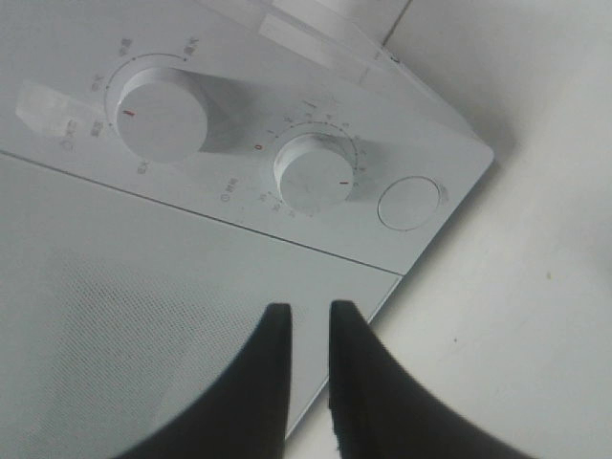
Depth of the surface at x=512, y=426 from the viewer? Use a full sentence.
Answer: Measured from the camera, the surface at x=512, y=426 is 214 millimetres away.
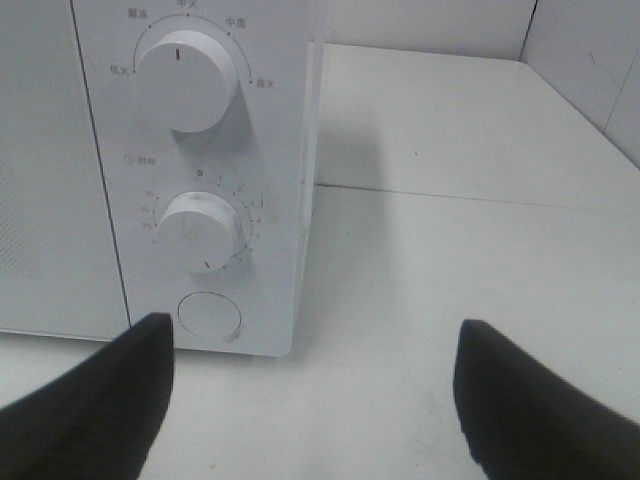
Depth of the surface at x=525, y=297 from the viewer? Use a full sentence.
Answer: Measured from the camera, the surface at x=525, y=297 is 383 millimetres away.
